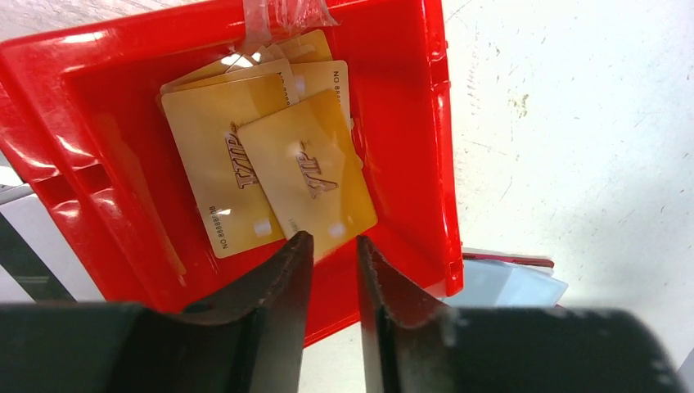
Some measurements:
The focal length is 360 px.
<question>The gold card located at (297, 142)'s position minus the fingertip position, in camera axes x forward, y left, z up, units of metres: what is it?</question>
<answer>(0.032, 0.019, 0.047)</answer>
